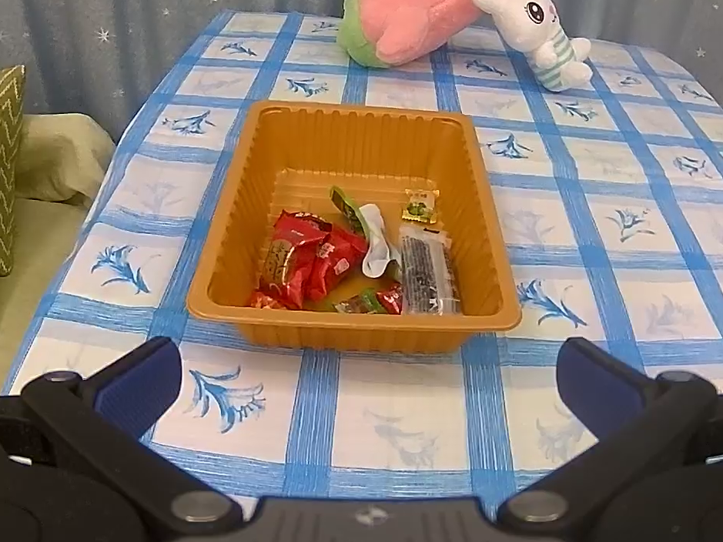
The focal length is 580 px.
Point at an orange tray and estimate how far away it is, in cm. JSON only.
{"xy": [232, 270], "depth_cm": 40.6}
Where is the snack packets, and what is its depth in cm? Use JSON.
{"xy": [329, 265], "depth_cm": 43.7}
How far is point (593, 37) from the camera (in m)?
0.940
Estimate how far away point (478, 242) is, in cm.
43.9
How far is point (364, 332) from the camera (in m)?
0.372
